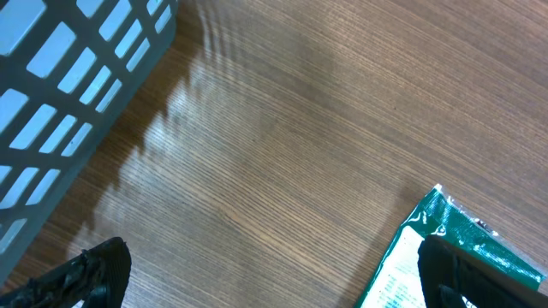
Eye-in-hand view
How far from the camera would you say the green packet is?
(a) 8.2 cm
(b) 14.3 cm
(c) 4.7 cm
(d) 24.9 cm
d
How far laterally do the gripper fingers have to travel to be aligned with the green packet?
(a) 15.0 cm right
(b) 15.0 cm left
a
